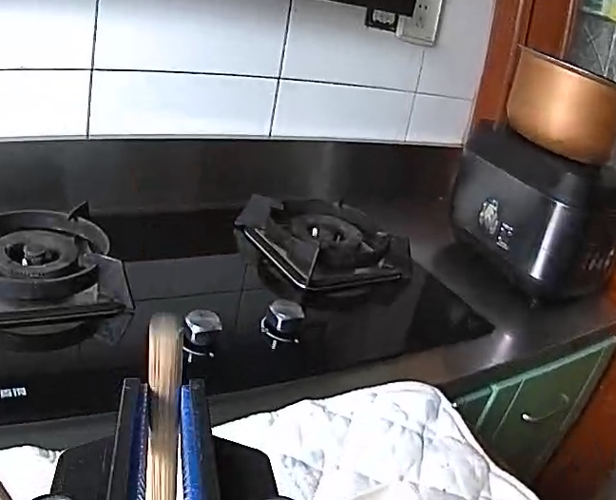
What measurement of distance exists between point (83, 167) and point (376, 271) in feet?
1.571

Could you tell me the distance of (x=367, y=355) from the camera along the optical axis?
2.317 feet

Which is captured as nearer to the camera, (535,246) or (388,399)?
(388,399)

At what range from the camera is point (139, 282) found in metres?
0.733

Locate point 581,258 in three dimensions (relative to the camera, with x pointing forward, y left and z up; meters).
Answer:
(0.893, -0.456, -0.013)

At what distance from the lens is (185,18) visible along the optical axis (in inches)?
33.98

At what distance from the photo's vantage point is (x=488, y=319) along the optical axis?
856 millimetres

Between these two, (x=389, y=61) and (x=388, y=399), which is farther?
(x=389, y=61)

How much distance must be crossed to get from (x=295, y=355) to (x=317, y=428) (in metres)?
0.149

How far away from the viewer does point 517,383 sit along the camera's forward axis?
808 millimetres

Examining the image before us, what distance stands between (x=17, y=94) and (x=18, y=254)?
11.11 inches

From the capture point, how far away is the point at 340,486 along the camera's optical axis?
1.568ft

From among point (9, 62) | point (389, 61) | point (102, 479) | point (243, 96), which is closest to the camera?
point (102, 479)

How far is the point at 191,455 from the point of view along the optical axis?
0.098m

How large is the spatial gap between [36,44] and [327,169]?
578mm

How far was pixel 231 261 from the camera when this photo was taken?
0.843 metres

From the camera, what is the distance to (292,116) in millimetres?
1052

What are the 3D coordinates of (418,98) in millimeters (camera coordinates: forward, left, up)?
(1191, -241, 311)

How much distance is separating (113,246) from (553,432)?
0.868m

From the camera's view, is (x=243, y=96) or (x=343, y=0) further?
(x=243, y=96)

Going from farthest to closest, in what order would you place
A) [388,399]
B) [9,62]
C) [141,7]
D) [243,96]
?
1. [243,96]
2. [141,7]
3. [9,62]
4. [388,399]

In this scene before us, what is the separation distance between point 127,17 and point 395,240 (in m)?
0.529

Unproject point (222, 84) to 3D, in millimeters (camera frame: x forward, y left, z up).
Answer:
(950, 136, 278)
